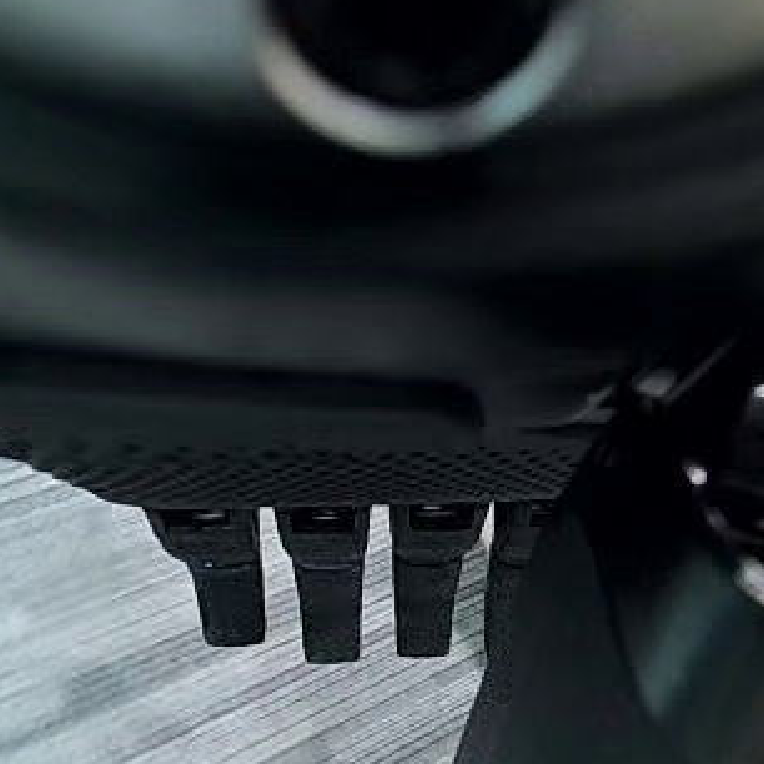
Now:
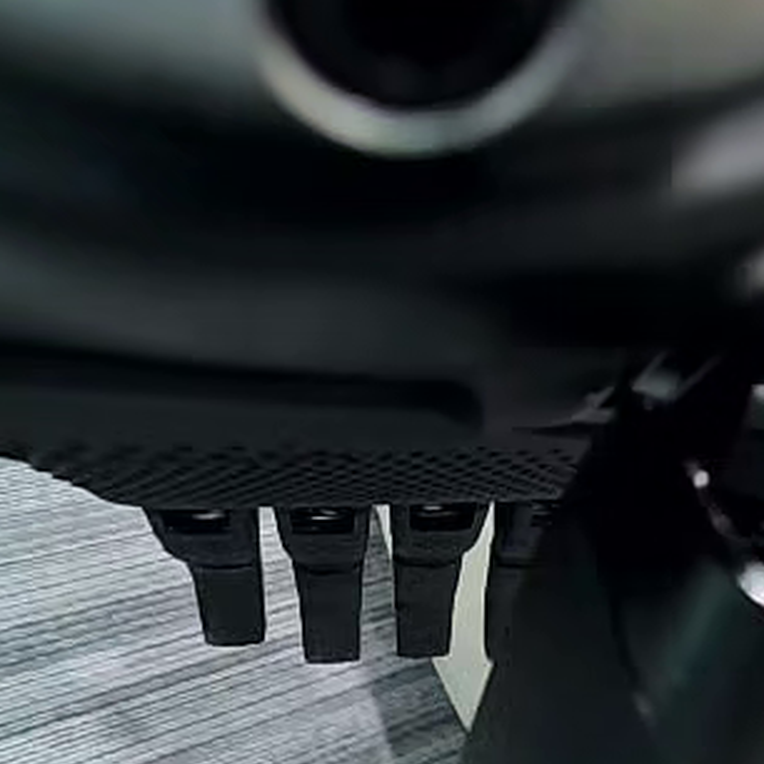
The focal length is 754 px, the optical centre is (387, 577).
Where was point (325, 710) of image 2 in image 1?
[438, 684]
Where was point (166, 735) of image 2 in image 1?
[303, 722]
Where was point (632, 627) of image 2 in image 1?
on the gripper
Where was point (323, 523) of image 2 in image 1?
on the gripper
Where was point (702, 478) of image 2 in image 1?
on the gripper
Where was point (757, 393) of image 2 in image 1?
on the gripper
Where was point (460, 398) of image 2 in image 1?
on the gripper
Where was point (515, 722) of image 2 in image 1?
on the gripper
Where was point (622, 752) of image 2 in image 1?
on the gripper
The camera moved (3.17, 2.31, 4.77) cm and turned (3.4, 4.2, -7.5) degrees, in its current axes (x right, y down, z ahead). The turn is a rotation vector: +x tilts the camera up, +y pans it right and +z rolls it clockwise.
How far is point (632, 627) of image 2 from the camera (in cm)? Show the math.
In image 1: it moves with the camera, so can't triangulate
Depth ≈ 6.2 cm
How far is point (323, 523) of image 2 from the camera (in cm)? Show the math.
In image 1: it moves with the camera, so can't triangulate
Depth ≈ 12.3 cm
